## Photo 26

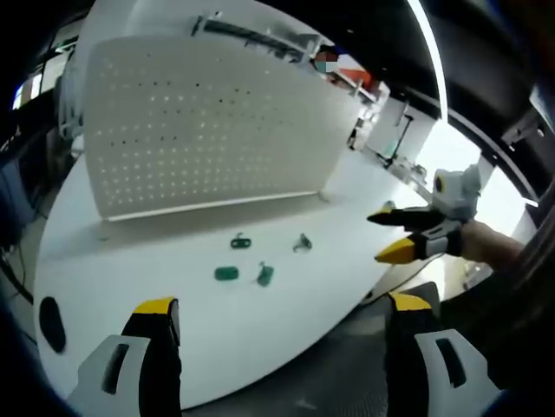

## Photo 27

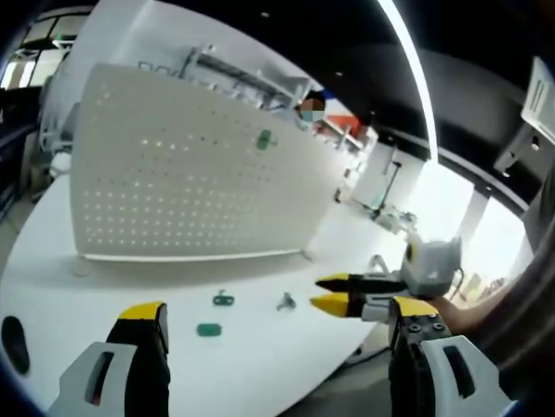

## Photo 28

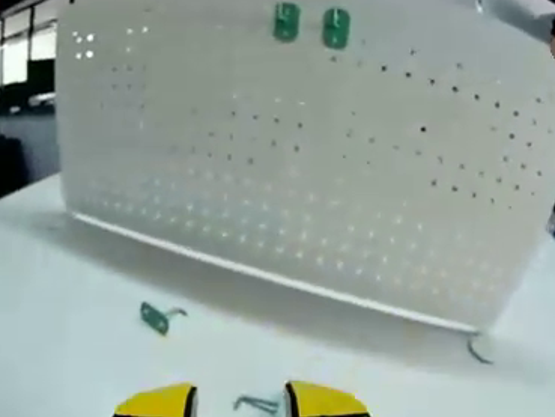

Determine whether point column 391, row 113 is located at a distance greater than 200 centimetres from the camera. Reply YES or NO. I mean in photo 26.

YES

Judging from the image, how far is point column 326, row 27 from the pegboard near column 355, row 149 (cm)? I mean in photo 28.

13.3 centimetres

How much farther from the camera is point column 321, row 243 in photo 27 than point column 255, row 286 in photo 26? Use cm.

53.9 centimetres

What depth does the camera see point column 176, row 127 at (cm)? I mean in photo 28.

37.3 centimetres

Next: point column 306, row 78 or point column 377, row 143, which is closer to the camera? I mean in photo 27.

Point column 306, row 78

